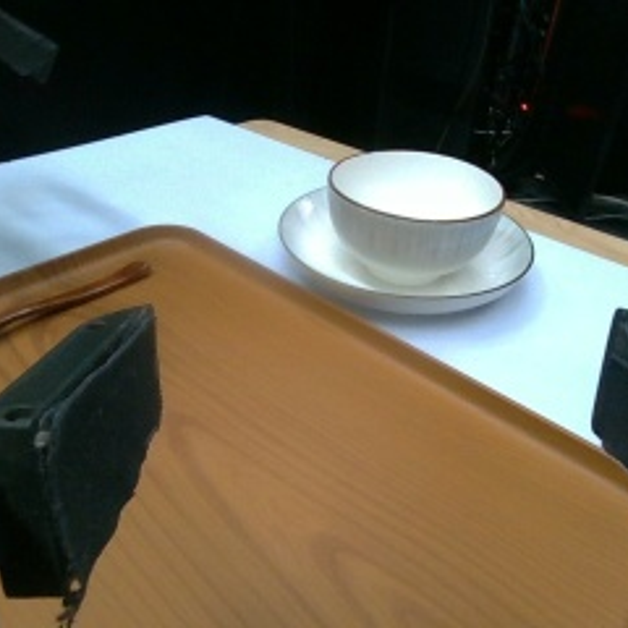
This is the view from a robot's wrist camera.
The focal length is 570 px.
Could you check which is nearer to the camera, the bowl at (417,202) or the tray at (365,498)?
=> The tray.
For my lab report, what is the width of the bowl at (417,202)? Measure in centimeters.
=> 10.2 cm.
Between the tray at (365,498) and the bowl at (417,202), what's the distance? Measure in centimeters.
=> 23.5 cm.
